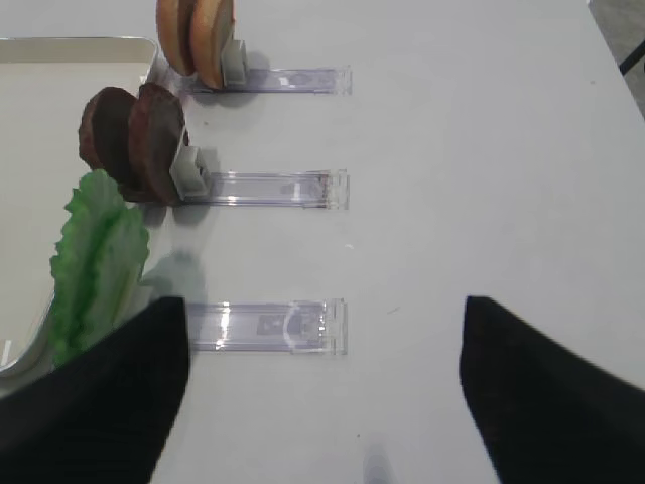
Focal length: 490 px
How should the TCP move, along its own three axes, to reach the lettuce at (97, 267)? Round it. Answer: left by 12 cm, down by 5 cm and forward by 13 cm
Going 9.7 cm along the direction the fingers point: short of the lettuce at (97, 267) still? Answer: yes
